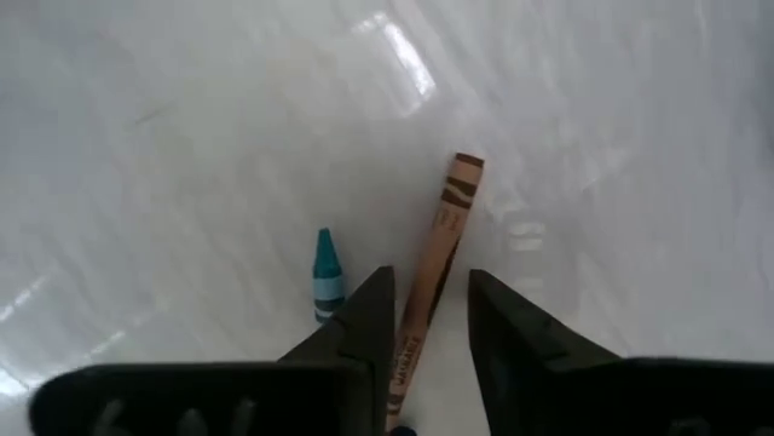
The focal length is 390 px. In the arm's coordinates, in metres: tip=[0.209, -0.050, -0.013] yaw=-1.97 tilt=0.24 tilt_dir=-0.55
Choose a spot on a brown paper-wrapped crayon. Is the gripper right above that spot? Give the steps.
Brown paper-wrapped crayon: pixel (439, 257)
Where the gripper would land: (431, 287)
Error right in the picture ≈ -0.001 m
Error up in the picture ≈ 0.012 m
Picture right, in the arm's axes = (cos(yaw), sin(yaw)) = (cos(-1.97), sin(-1.97)) = (-0.389, -0.921)
Picture up, in the arm's axes = (-sin(yaw), cos(yaw)) = (0.921, -0.389)
Move = error right * picture right + error up * picture up = -0.001 * (-0.389, -0.921) + 0.012 * (0.921, -0.389) = (0.011, -0.004) m
Goal = tip + move = (0.209, -0.050) + (0.011, -0.004) = (0.220, -0.054) m
Distance to move = sqrt(0.011^2 + (-0.004)^2) = 0.012 m
Lined up (within 0.02 m)? 0.012 < 0.02, so yes
